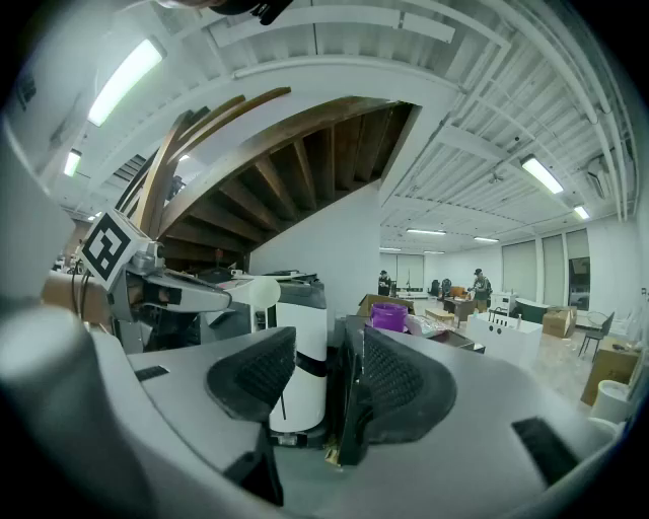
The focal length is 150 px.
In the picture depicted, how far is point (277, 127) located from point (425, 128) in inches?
47.69

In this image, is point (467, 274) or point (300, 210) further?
point (467, 274)

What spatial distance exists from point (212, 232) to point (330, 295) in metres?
1.566

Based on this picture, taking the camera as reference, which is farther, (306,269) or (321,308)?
(306,269)

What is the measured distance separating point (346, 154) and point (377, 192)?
3.062ft

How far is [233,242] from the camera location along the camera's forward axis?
67.39 inches

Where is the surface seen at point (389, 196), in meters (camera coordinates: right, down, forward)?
(1.053, -0.950, 2.294)

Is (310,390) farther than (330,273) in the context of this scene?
No

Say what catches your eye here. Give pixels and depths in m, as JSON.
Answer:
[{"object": "machine", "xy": [301, 349], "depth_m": 0.661}]

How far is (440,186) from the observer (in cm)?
208.2

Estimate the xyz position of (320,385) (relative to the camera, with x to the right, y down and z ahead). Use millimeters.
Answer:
(-22, 710, 680)

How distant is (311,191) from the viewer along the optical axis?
1.586 metres

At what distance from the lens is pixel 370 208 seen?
205.5cm

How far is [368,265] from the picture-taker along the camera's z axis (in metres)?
2.026

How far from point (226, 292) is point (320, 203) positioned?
1.985 metres

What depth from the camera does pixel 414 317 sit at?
73.1cm

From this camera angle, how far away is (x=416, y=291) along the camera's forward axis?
4.926m

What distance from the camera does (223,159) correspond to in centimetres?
77.4
